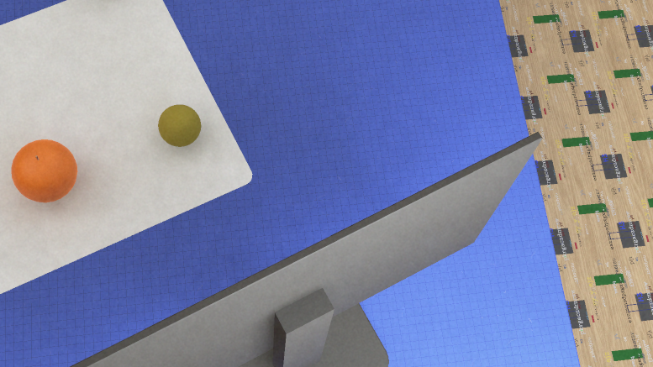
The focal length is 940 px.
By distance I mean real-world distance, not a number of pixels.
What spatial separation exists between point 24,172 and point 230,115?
0.962ft

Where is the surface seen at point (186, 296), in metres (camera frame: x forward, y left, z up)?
(1.233, 0.184, -0.148)

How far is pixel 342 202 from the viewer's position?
1.295 metres

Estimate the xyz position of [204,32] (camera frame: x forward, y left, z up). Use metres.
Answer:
(1.382, 0.179, 0.223)

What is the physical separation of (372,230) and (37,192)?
1.785 ft

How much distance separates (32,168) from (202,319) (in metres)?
0.479

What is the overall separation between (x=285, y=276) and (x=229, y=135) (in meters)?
0.506

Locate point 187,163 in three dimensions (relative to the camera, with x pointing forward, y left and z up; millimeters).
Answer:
(1303, 192, 28)

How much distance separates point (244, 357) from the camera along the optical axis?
1.077 metres

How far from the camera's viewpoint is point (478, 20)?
141.9cm

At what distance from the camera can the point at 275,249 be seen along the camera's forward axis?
4.150 feet

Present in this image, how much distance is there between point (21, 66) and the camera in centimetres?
134.2

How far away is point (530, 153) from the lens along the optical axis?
914 millimetres

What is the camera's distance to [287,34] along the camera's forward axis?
138.9 centimetres

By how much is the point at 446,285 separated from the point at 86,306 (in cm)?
47.4

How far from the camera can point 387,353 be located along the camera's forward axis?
1.213 m

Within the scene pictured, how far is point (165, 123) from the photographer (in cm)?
126.6
